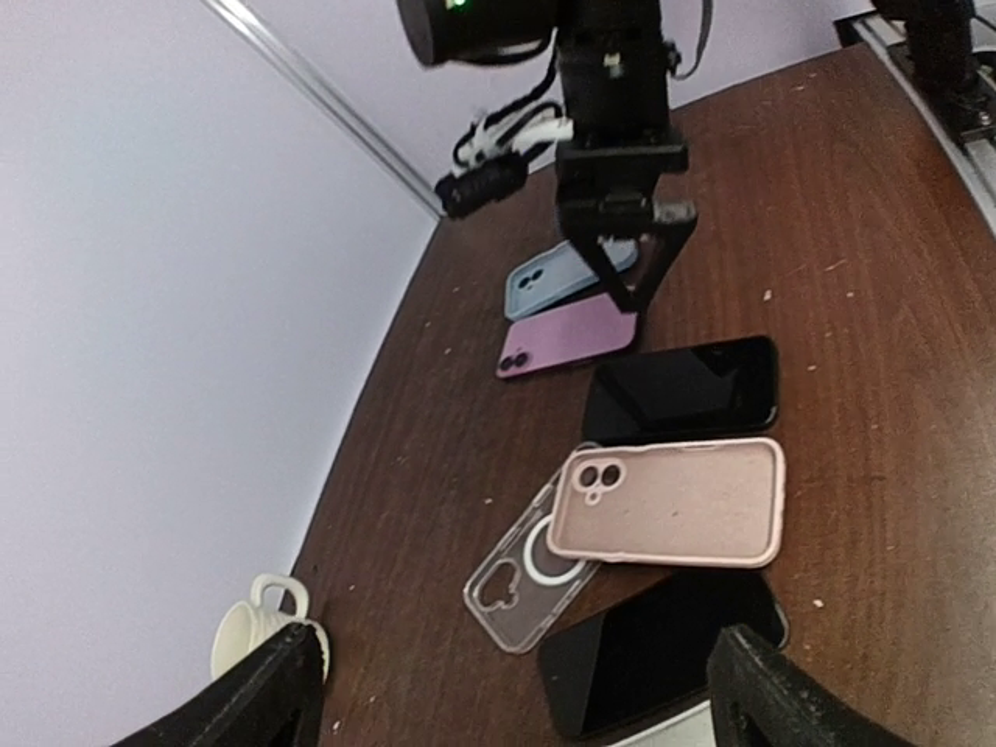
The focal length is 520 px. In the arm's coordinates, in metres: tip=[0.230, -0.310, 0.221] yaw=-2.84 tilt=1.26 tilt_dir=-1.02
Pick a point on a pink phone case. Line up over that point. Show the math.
Pink phone case: at (582, 330)
Spot straight below the gripper: (764, 714)
Error right in the image ≈ -0.072 m
Error up in the image ≈ 0.326 m
Image right, in the arm's axes = (cos(yaw), sin(yaw)) = (cos(-2.84), sin(-2.84)) = (-0.955, -0.297)
Image up, in the arm's axes = (-sin(yaw), cos(yaw)) = (0.297, -0.955)
Move = error right × image right + error up × image up = -0.072 × (-0.955, -0.297) + 0.326 × (0.297, -0.955) = (0.166, -0.290) m
Target = tip + move = (0.230, -0.310) + (0.166, -0.290) = (0.396, -0.600) m
Length of the move = √(0.166² + (-0.290)²) = 0.334 m
Lined up already (within 0.02 m)? 0.334 ≥ 0.02, so no
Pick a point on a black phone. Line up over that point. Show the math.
Black phone: at (631, 662)
Spot straight below the gripper: (764, 714)
Error right in the image ≈ -0.071 m
Error up in the image ≈ 0.046 m
Image right, in the arm's axes = (cos(yaw), sin(yaw)) = (cos(-2.84), sin(-2.84)) = (-0.955, -0.297)
Image up, in the arm's axes = (-sin(yaw), cos(yaw)) = (0.297, -0.955)
Move = error right × image right + error up × image up = -0.071 × (-0.955, -0.297) + 0.046 × (0.297, -0.955) = (0.081, -0.023) m
Target = tip + move = (0.230, -0.310) + (0.081, -0.023) = (0.311, -0.333) m
Length of the move = √(0.081² + (-0.023)²) = 0.084 m
Lined up already (within 0.02 m)? 0.084 ≥ 0.02, so no
